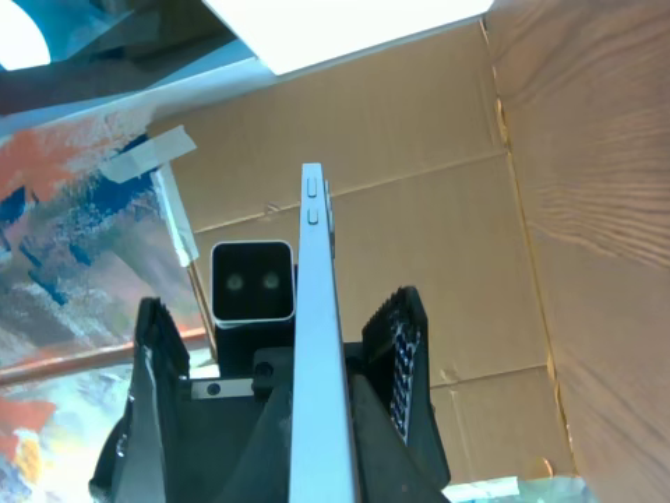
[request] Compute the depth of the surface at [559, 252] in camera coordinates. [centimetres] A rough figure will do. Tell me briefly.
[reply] The distance from the camera to the surface at [559, 252] is 65 centimetres.
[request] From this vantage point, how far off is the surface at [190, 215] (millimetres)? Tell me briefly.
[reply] The surface at [190, 215] sits 828 millimetres from the camera.
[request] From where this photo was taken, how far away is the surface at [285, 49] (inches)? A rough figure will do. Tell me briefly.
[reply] Looking through the camera, the surface at [285, 49] is about 27 inches away.
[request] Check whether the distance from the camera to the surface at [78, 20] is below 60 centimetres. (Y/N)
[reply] N
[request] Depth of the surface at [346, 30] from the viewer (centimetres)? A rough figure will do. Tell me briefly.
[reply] From where the picture was taken, the surface at [346, 30] is about 66 centimetres away.
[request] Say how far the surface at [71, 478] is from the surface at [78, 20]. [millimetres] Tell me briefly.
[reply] The surface at [71, 478] and the surface at [78, 20] sit about 922 millimetres from each other.
